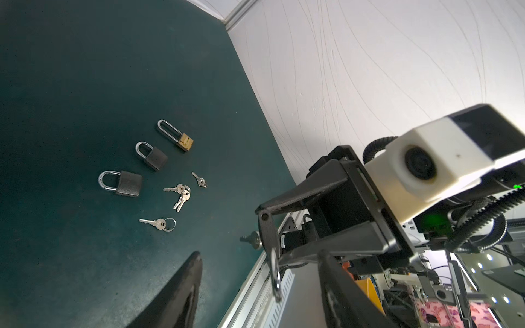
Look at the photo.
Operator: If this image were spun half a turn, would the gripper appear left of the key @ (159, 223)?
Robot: yes
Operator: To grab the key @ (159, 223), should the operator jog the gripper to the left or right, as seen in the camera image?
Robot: left
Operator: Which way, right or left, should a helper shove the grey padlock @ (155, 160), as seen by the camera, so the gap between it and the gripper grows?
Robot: left
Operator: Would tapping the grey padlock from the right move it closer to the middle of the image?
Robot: no
